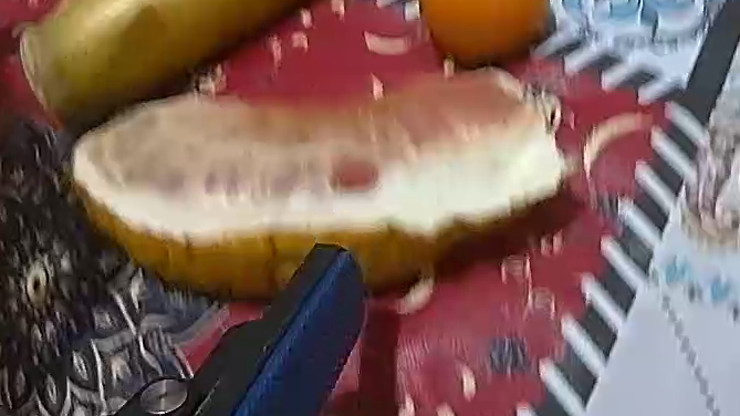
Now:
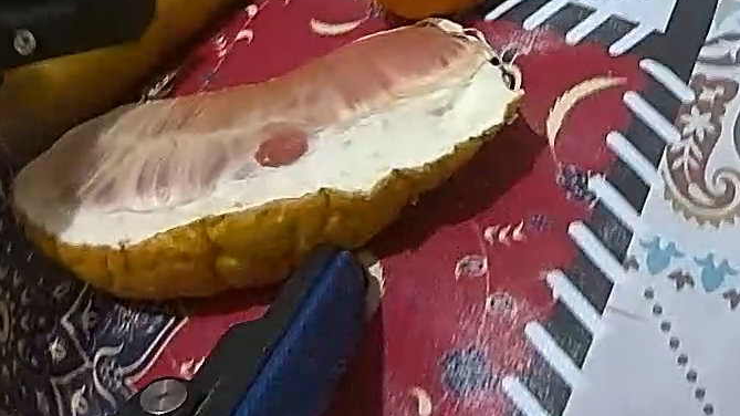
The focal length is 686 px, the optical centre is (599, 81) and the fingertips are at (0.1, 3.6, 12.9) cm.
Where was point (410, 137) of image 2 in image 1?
[470, 186]
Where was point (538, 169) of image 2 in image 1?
[574, 191]
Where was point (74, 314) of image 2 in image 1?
[121, 284]
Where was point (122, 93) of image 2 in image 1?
[174, 81]
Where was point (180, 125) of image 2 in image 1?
[251, 135]
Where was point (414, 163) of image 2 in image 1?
[472, 210]
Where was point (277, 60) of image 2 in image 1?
[335, 77]
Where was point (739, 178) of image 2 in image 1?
out of view
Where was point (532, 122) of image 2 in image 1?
[572, 156]
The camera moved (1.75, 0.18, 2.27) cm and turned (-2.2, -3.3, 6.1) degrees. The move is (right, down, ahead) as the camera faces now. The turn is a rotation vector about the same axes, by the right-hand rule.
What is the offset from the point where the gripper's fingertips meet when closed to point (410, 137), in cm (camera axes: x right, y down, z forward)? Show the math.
Same point in image 1: (470, 186)
Lens distortion: small
With the camera's turn undone = (470, 186) rotated by (2.2, 3.3, -6.1) degrees = (521, 169)
Shift in x = 521 - 410 = 111 px
Pixels from centre = 521 - 599 = -78 px
Depth = (focal length * move right - pixels from centre * move ahead) / shift = (686 * 1.75 - (-78) * 2.27) / 111 = (1200.5 - (-177.06)) / 111 = 1377.56 / 111 = 12.4 cm
Right of the camera = (x - centre x) * depth / focal length = (410 - 599) * 12.4 / 686 = -3.4 cm
Down from the camera = (y - centre y) * depth / focal length = (137 - 81) * 12.4 / 686 = 1.0 cm
From the fingertips = (right, down, depth) - fingertips = (-3.4, 1.0, 12.4) - (0.1, 3.6, 12.9) = (-3.5, -2.6, -0.5) cm
Between the fingers? no
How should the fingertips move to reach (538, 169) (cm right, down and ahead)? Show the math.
Same point in image 1: (574, 191)
Lens distortion: small
With the camera's turn undone = (574, 191) rotated by (2.2, 3.3, -6.1) degrees = (624, 164)
Shift in x = 624 - 538 = 86 px
Pixels from centre = 624 - 599 = 25 px
Depth = (focal length * move right - pixels from centre * move ahead) / shift = (686 * 1.75 - 25 * 2.27) / 86 = (1200.5 - 56.75) / 86 = 1143.75 / 86 = 13.3 cm
Right of the camera = (x - centre x) * depth / focal length = (538 - 599) * 13.3 / 686 = -1.2 cm
Down from the camera = (y - centre y) * depth / focal length = (169 - 81) * 13.3 / 686 = 1.7 cm
From the fingertips = (right, down, depth) - fingertips = (-1.2, 1.7, 13.3) - (0.1, 3.6, 12.9) = (-1.3, -1.9, 0.4) cm
Between the fingers? maybe
